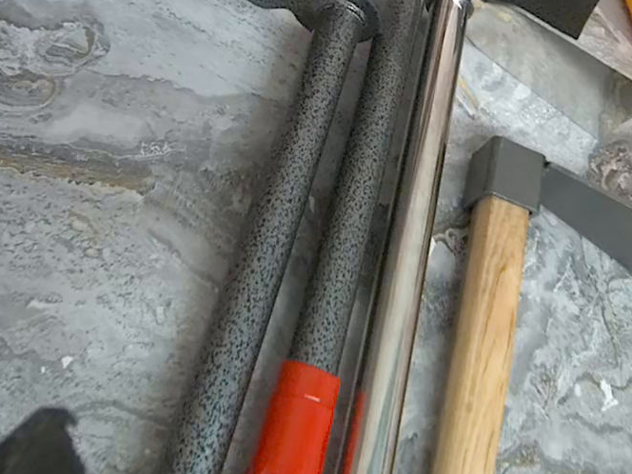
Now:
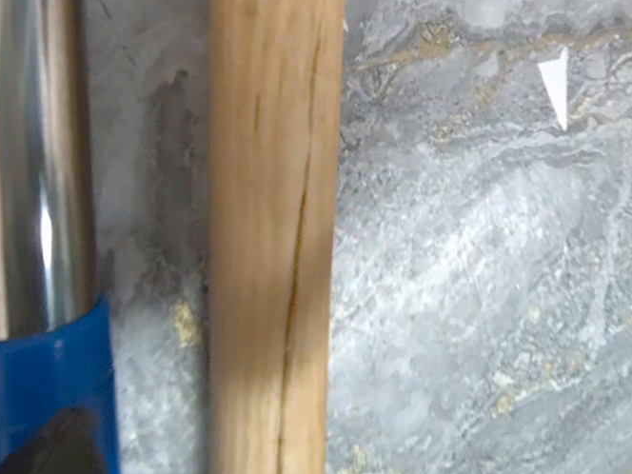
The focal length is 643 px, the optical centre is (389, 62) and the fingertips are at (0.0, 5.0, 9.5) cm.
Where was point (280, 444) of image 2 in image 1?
out of view
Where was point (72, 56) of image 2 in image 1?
[400, 410]
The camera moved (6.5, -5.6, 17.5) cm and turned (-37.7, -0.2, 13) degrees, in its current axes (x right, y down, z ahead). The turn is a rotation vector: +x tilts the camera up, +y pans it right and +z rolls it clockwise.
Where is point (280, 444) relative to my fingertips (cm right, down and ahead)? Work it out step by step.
Match in image 1: out of view, so can't triangulate
Depth ~ 12.2 cm
Right of the camera ~ -2.1 cm
Down from the camera ~ 6.8 cm
Offset = (right, down, depth) - fingertips = (-2.1, 6.8, 12.2) - (0.0, 5.0, 9.5) = (-2.1, 1.8, 2.7) cm
Between the fingers? no
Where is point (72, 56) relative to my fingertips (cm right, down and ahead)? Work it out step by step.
Match in image 1: (400, 410)
Lens distortion: small
With the camera's turn undone = (400, 410) rotated by (37.7, 0.2, -13) degrees = (425, -50)
Shift in x = 425 - 72 = 353 px
Pixels from centre = 425 - 389 = 36 px
Depth = (focal length * move right - pixels from centre * move ahead) / shift = (643 * 6.5 - 36 * 17.5) / 353 = (4179.5 - 630) / 353 = 3549.5 / 353 = 10.1 cm
Right of the camera = (x - centre x) * depth / focal length = (72 - 389) * 10.1 / 643 = -5.0 cm
Down from the camera = (y - centre y) * depth / focal length = (56 - 62) * 10.1 / 643 = -0.1 cm
Offset = (right, down, depth) - fingertips = (-5.0, -0.1, 10.1) - (0.0, 5.0, 9.5) = (-5.0, -5.1, 0.6) cm
Between the fingers? no
